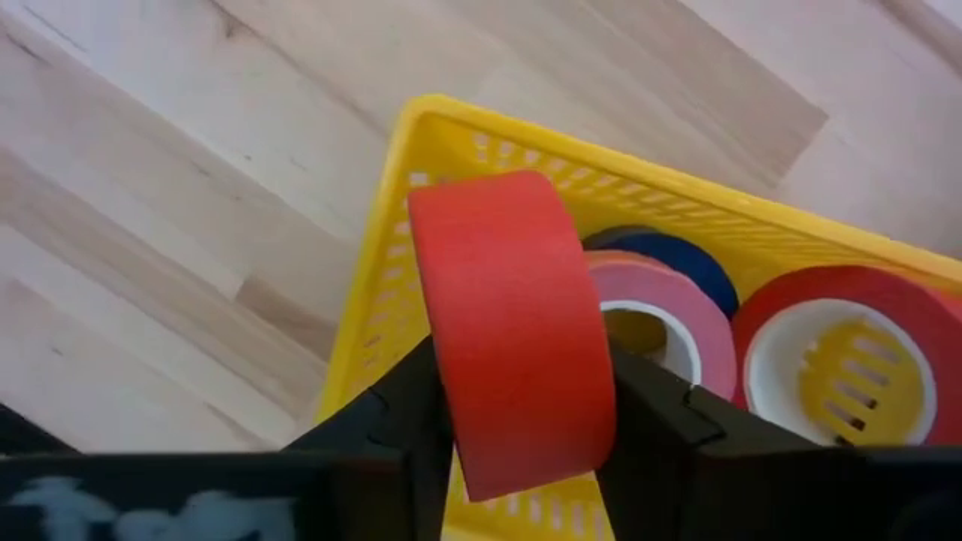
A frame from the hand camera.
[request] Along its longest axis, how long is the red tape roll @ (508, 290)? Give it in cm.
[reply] 5.1
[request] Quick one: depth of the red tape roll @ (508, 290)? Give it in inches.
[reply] 2.7
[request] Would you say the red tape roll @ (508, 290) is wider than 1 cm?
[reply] Yep.
